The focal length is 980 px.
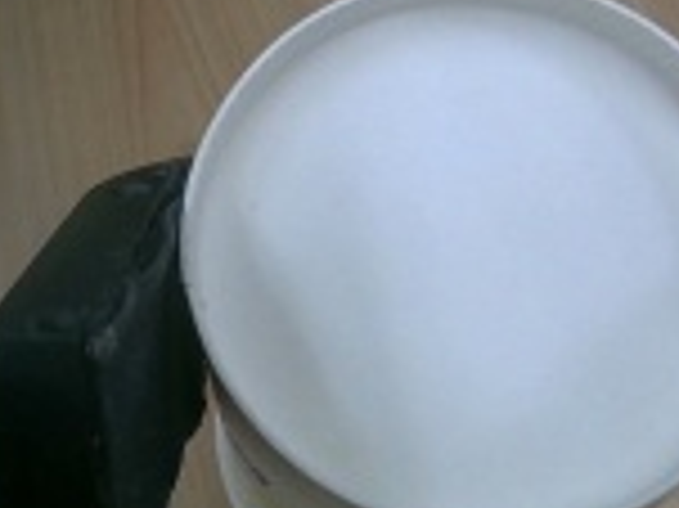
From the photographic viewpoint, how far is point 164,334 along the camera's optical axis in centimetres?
8.0

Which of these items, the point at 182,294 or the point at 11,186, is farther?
the point at 11,186

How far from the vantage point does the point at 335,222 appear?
0.270 ft

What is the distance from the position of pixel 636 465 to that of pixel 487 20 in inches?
1.57

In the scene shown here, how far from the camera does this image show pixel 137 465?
2.98 inches

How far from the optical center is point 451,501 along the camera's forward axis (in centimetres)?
7.4

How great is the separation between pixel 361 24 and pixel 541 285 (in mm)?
28

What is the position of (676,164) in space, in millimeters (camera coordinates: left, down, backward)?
(-30, -8, -84)

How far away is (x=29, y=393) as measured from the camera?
0.07m

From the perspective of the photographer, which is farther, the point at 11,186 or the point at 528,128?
the point at 11,186

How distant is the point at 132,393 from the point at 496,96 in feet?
0.13

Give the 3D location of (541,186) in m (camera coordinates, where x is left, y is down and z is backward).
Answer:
(-0.017, -0.006, -0.083)

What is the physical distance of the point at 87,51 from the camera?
0.28m

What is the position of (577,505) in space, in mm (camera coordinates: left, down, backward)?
(-18, 19, -74)

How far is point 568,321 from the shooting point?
3.10 inches

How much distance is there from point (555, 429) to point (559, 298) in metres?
0.01

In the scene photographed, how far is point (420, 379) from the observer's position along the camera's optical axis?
0.255 ft

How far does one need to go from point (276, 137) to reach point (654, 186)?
0.03 meters

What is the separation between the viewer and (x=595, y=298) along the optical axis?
3.12 inches
